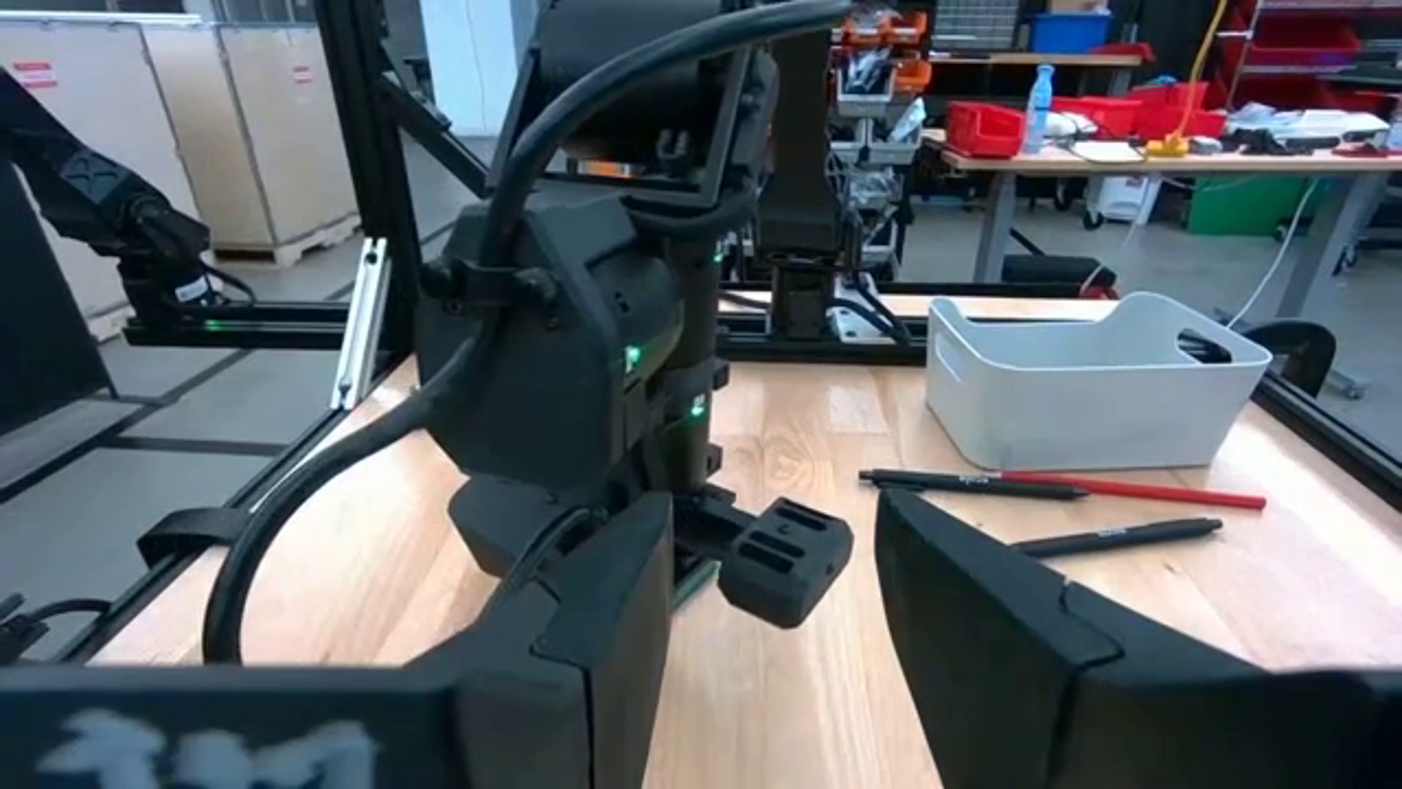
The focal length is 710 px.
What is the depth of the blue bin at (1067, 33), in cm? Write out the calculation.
Physical size ~ 38.3 cm
Edges: (1032, 33), (1107, 33)
Size in the image = 1107 - 1032 = 75 px
Distance from the camera = focal length * physical size / size in the image = 710 * 38.3 / 75 = 362.6 cm
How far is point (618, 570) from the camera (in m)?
0.076
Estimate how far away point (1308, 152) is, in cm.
218.1
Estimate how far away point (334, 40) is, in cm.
53.4
